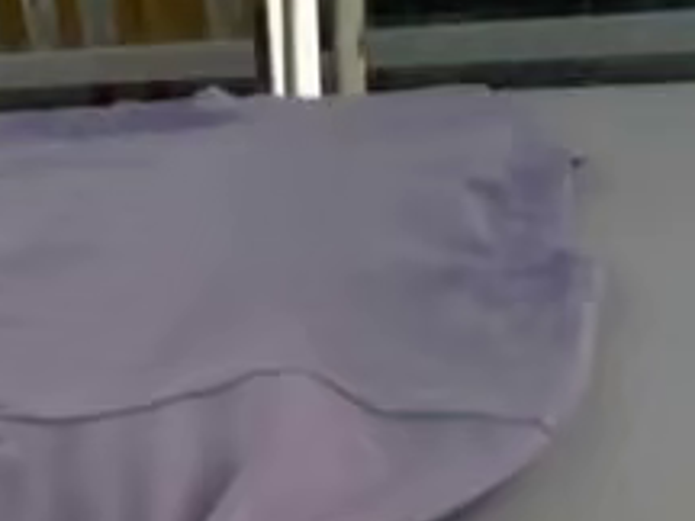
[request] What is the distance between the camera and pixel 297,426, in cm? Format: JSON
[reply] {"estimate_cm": 33.8}
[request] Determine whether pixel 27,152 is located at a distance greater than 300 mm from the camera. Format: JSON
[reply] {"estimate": true}
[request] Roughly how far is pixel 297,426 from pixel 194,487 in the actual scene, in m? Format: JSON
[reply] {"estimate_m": 0.041}
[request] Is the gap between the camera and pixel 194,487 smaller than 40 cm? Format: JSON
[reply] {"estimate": true}
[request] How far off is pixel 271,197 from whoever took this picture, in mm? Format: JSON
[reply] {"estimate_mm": 544}
